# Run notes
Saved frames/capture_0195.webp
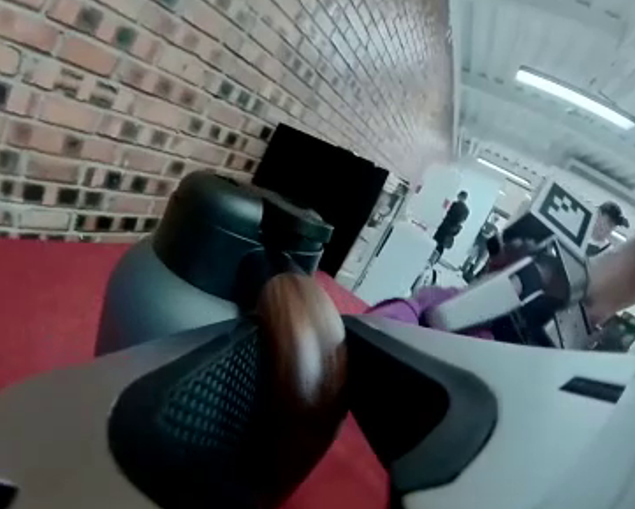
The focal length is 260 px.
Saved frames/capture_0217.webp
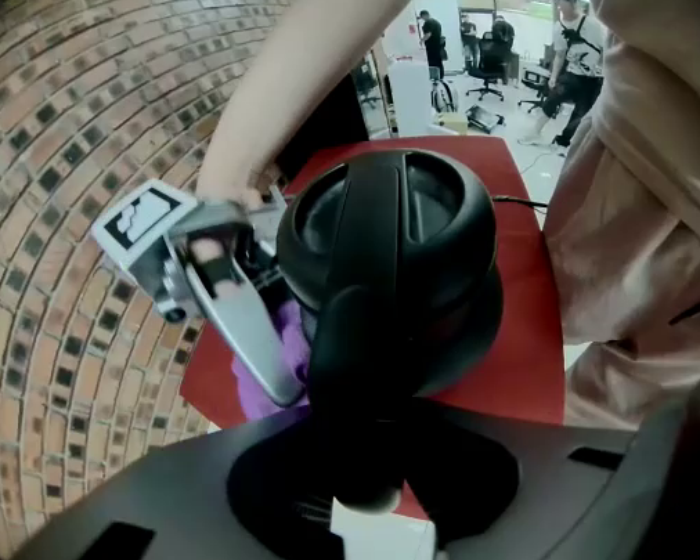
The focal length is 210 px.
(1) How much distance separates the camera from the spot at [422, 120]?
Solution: approx. 1351 millimeters
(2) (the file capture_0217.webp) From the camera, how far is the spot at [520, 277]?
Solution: approx. 248 millimeters
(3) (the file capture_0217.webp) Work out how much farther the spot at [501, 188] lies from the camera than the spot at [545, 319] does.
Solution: approx. 139 millimeters
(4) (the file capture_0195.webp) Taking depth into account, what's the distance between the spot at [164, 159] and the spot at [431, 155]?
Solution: approx. 3607 millimeters
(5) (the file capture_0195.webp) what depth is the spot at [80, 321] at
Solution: approx. 227 millimeters
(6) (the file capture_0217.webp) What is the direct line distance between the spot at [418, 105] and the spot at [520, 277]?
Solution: approx. 1670 millimeters
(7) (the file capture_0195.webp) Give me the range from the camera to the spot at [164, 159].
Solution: approx. 563 millimeters
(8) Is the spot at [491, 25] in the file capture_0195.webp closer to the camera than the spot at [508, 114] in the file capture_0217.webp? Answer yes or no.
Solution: yes
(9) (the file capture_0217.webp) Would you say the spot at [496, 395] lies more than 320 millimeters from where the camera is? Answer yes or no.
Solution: no
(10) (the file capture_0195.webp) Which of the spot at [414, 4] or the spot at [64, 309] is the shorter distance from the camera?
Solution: the spot at [64, 309]
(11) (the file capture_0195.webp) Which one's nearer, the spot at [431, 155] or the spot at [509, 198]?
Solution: the spot at [431, 155]
